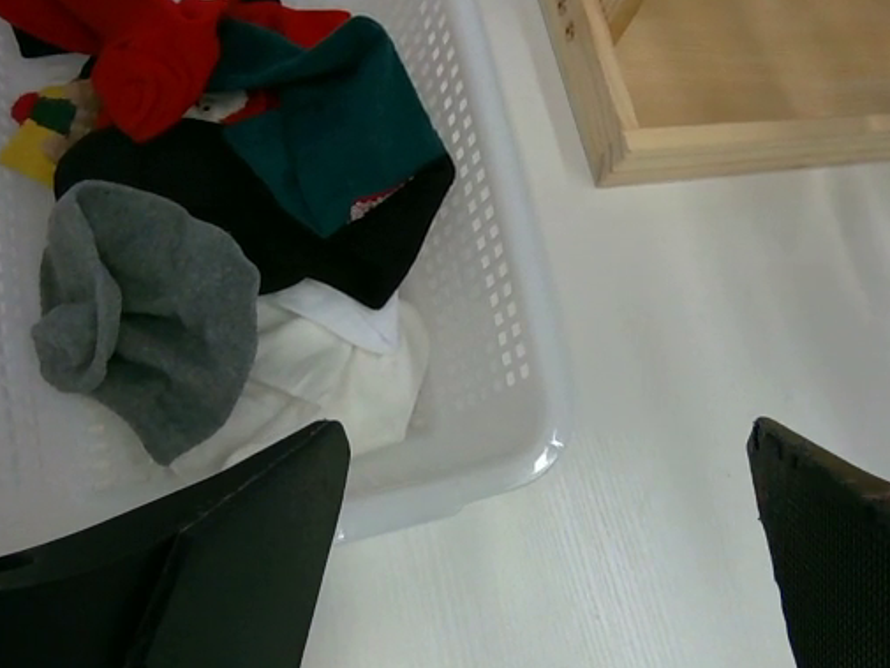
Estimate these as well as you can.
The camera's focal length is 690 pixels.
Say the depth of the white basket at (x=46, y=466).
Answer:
It's about 12.6 inches away.
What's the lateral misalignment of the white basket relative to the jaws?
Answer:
My estimate is 9.1 inches to the left.
